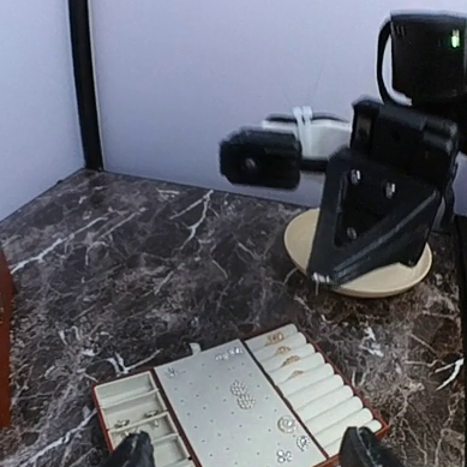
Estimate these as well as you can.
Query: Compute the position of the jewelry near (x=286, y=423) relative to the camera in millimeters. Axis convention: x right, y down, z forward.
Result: (38, 154, 307)
